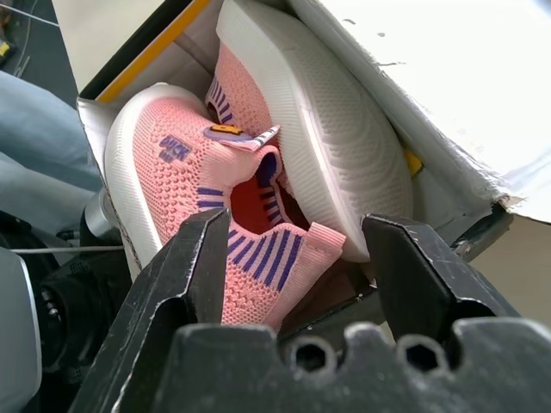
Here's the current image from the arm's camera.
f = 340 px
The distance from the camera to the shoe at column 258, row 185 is 16 centimetres.
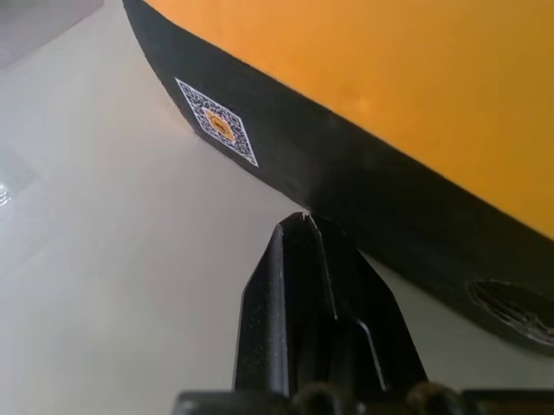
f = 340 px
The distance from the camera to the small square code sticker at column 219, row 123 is 9 centimetres.
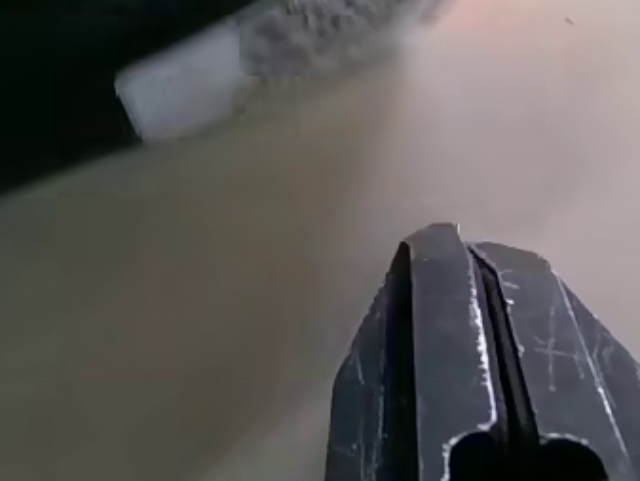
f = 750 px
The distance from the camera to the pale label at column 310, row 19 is 10 centimetres.
